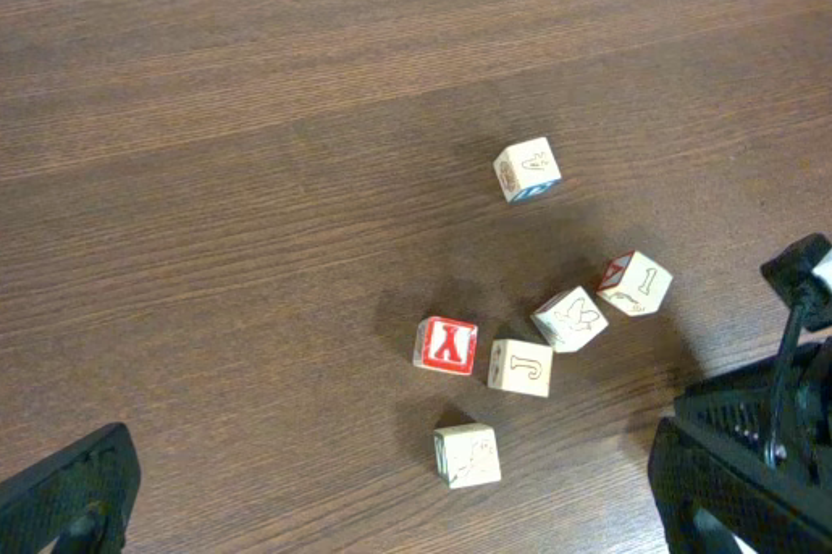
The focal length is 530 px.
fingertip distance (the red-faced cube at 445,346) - 22 centimetres
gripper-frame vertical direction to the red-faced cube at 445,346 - down
